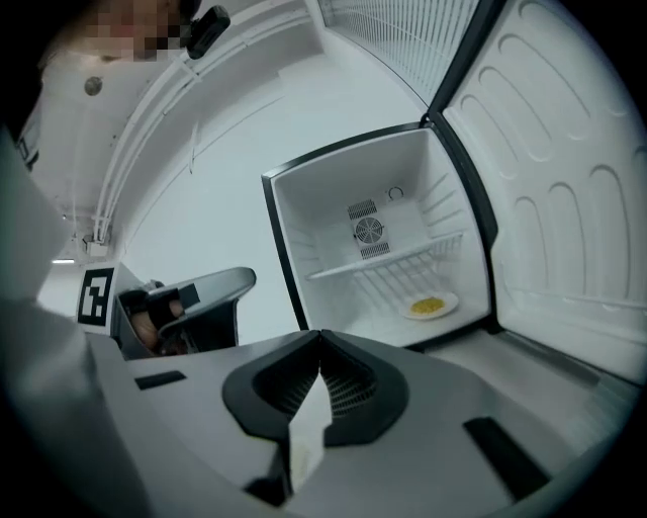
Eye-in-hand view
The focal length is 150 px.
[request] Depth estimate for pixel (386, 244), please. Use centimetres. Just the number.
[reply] 45.2
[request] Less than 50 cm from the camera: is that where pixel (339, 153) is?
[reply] yes
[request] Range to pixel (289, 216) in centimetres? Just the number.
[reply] 34.6
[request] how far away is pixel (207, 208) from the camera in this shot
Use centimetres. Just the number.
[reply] 84.9
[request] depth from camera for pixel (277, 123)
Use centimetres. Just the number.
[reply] 72.9
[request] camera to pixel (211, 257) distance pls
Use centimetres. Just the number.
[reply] 82.4
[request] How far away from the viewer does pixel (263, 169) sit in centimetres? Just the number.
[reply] 73.8
